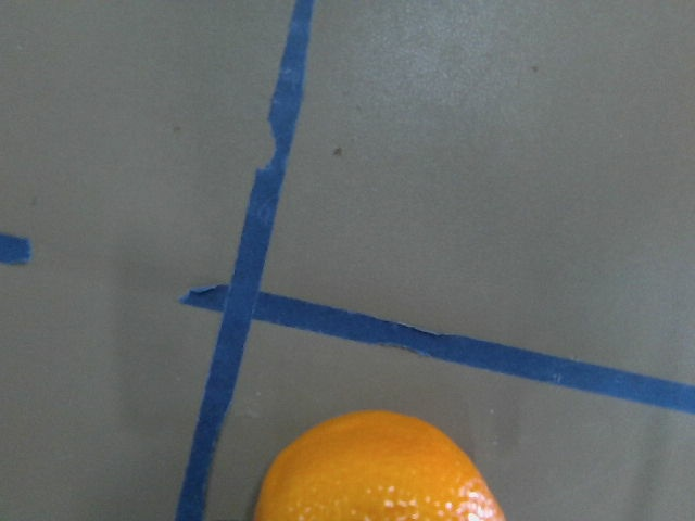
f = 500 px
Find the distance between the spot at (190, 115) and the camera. around 6.7 in
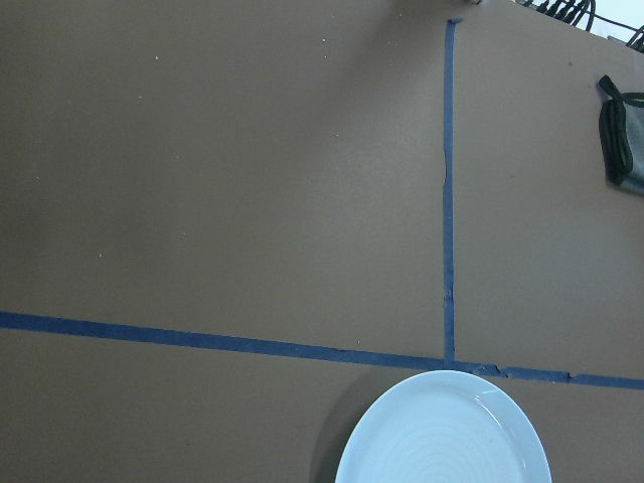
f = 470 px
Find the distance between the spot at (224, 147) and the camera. around 14.4 in
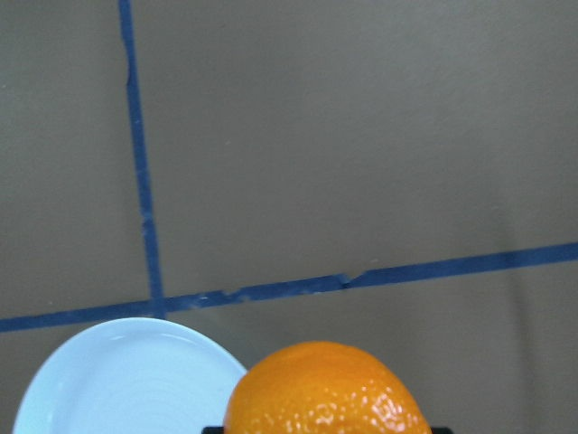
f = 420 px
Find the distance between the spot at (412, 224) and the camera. around 10.1 in
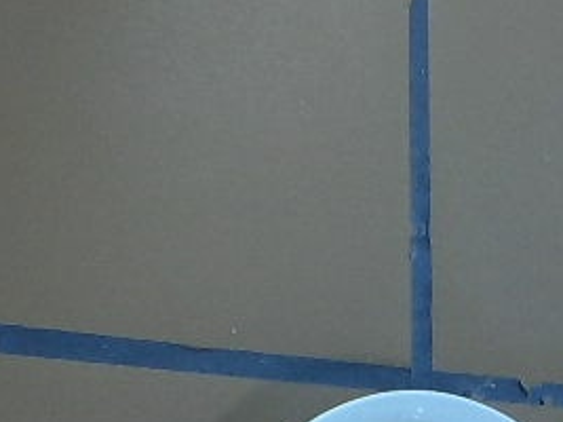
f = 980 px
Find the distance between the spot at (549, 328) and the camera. around 17.4 in
